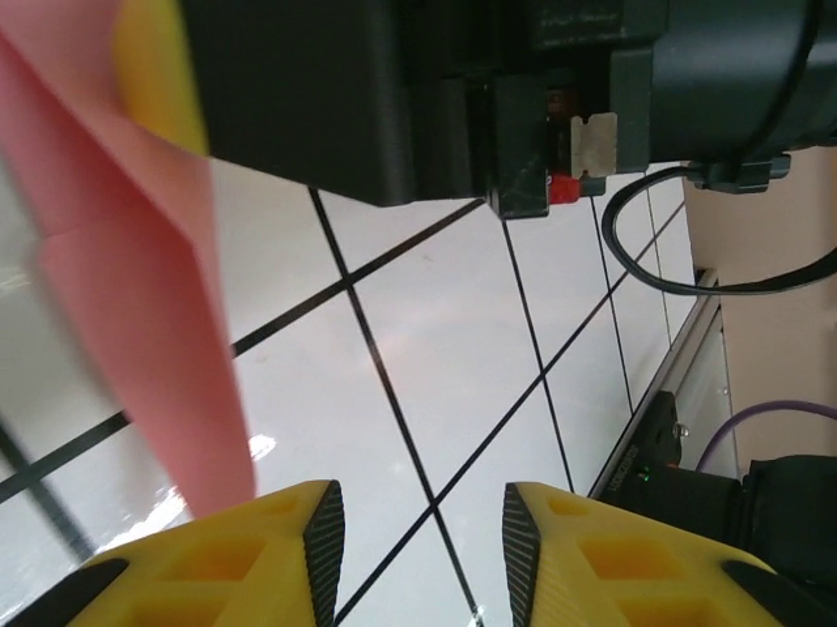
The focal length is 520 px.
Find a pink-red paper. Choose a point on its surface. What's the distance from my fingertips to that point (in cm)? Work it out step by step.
Where the fingertips would meet: pixel (423, 504), depth ~ 9.4 cm
Pink-red paper: pixel (120, 201), depth ~ 12.3 cm
Forward = object depth - fingertip depth = 12.3 - 9.4 = 2.9 cm
Right of the fingertips ~ -7.2 cm
Down from the fingertips ~ -6.2 cm
Total distance = sqrt(forward**2 + right**2 + down**2) = sqrt(2.9**2 + (-7.2)**2 + (-6.2)**2) = 9.9 cm
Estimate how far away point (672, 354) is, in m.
0.446
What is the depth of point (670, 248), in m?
0.434
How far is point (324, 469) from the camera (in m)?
0.170
